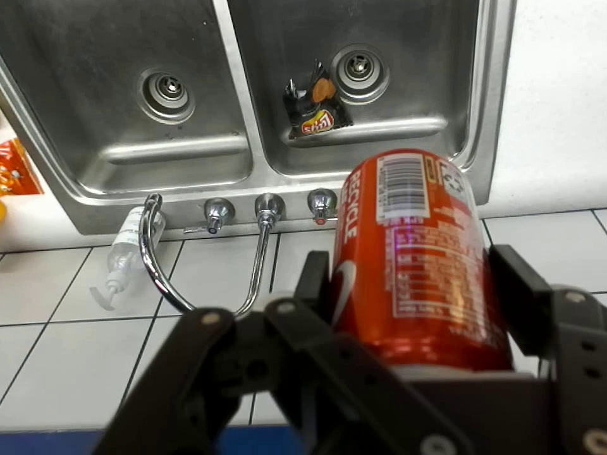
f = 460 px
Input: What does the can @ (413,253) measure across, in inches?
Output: About 1.9 in across.
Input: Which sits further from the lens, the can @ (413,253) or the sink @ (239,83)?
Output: The sink, I'd say.
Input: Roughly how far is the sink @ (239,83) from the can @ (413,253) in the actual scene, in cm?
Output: roughly 67.3 cm
